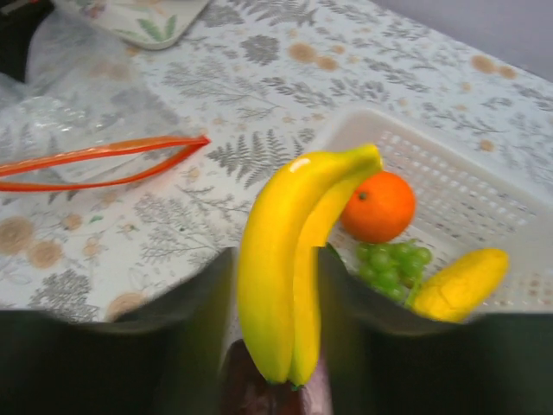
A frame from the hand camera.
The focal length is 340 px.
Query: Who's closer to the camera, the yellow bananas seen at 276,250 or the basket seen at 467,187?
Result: The yellow bananas.
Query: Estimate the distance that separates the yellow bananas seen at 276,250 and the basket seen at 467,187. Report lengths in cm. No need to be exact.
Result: 27 cm.
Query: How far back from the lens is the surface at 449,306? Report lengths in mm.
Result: 304 mm.
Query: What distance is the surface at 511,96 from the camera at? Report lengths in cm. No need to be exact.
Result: 51 cm.
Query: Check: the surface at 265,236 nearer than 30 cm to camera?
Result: Yes.
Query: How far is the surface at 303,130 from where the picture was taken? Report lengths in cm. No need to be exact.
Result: 44 cm.
